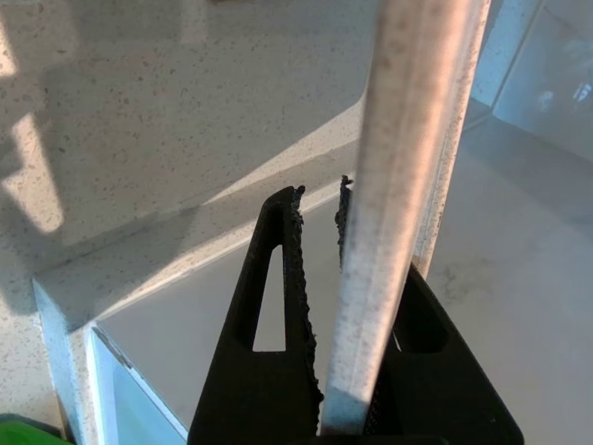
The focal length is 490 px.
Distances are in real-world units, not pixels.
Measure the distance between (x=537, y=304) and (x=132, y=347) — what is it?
308 mm

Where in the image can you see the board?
(393,196)

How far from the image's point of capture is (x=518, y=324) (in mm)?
372

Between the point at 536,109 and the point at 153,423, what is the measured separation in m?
0.59

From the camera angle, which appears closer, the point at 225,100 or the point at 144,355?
the point at 144,355

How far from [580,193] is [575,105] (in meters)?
0.13

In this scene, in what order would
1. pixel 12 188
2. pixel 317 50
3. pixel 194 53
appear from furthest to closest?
pixel 317 50, pixel 194 53, pixel 12 188

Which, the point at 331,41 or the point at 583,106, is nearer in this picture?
the point at 331,41

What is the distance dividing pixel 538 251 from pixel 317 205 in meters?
0.20

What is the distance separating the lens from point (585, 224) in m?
0.50

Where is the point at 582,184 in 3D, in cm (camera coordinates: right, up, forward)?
(32.4, 4.4, 56.5)

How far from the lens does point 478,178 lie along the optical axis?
53.0 centimetres

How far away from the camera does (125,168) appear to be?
308mm

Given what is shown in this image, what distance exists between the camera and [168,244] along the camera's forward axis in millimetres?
347

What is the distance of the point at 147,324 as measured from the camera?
0.31 m

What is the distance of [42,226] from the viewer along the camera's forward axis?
284mm

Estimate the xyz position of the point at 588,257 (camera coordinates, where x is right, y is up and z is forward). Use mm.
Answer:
(268, -32, 457)

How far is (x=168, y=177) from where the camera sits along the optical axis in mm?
340
